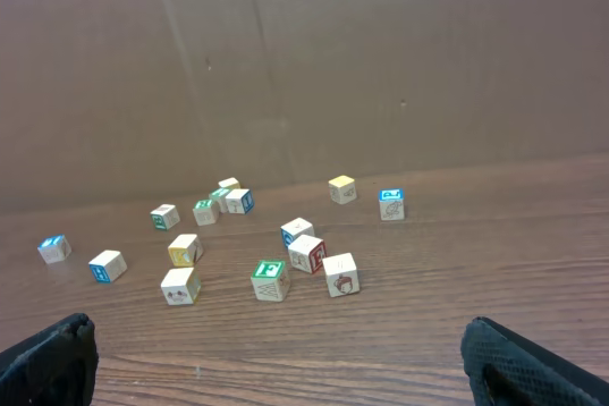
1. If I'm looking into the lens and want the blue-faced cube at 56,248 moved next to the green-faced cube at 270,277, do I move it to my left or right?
left
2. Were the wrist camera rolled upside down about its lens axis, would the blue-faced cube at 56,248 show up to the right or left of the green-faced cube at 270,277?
right
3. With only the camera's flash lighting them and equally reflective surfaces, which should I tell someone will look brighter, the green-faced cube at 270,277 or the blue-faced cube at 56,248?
the green-faced cube
